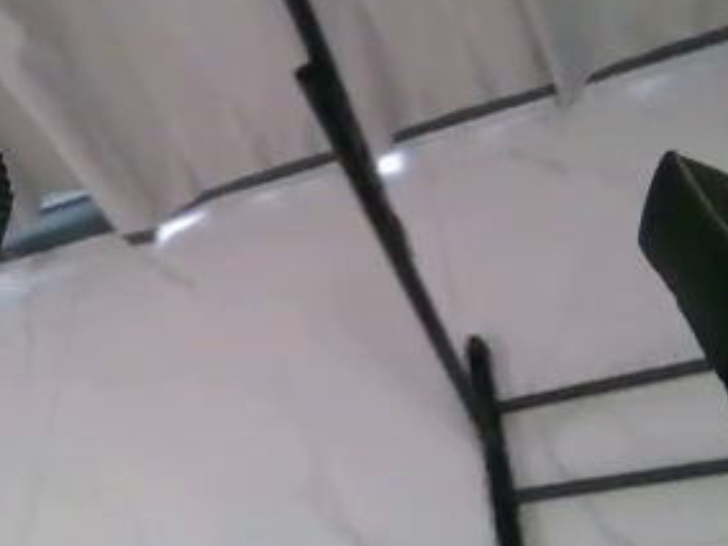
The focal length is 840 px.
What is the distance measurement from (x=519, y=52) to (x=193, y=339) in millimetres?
835

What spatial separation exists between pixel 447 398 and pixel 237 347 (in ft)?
1.36

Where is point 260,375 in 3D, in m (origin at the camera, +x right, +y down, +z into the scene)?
(-0.185, 0.179, 1.481)

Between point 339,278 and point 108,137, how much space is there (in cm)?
54.0

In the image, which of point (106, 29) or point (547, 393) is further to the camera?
point (106, 29)

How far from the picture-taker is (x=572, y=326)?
1363mm

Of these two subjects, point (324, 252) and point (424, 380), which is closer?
point (424, 380)

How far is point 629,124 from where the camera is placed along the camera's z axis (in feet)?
5.22

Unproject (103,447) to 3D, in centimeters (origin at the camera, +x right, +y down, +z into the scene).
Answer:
(-46.8, 31.3, 148.5)

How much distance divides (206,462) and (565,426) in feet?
1.88

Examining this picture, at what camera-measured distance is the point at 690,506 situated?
1146mm

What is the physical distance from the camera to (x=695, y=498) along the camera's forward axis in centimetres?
115.2

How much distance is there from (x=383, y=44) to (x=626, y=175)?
50.7 cm

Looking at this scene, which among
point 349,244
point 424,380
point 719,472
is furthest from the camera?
point 349,244

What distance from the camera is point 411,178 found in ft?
5.48

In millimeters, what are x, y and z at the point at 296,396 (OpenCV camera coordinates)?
(-118, 206, 1432)

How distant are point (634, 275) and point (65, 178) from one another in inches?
44.73

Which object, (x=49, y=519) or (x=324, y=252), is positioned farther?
(x=324, y=252)

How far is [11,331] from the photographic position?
5.730ft

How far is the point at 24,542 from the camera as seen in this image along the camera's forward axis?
4.604ft

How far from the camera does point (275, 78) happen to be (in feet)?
5.28

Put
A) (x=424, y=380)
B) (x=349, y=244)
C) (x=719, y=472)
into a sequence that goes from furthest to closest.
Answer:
1. (x=349, y=244)
2. (x=424, y=380)
3. (x=719, y=472)

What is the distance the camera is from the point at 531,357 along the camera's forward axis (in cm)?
135.1
